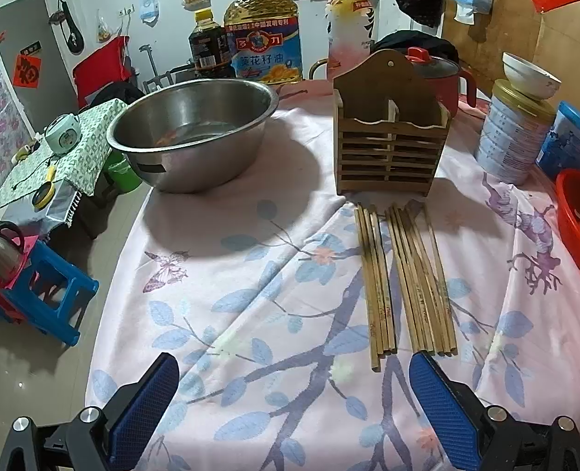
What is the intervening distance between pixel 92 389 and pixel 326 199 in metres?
0.389

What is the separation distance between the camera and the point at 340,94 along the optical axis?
13.43 inches

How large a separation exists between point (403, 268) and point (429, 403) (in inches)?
9.63

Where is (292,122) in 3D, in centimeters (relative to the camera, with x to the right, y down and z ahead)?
(0.4, -23.3, 55.4)

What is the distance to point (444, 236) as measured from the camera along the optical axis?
342mm

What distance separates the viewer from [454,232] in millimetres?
346

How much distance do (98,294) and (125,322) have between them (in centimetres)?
124.7

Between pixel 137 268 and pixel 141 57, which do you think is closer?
pixel 137 268

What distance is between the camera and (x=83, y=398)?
0.872 m

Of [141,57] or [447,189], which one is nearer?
[447,189]

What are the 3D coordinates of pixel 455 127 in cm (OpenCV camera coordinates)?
(35.7, -25.1, 51.8)

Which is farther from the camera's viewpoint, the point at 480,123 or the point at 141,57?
the point at 141,57

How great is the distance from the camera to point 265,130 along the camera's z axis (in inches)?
21.13

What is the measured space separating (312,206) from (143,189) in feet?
5.585

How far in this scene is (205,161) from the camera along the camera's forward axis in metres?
0.358

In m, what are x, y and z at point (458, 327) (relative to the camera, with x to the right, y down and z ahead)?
(0.185, 0.095, 0.260)

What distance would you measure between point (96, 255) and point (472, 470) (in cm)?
179.8

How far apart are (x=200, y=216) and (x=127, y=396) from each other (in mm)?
338

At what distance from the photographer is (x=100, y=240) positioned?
1.466m

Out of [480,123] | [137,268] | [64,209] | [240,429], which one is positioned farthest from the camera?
[64,209]

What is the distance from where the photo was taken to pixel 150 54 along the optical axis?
206.7 cm

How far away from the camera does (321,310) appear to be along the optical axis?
29.0cm

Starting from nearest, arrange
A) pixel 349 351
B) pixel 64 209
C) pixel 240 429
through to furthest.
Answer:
pixel 240 429
pixel 349 351
pixel 64 209
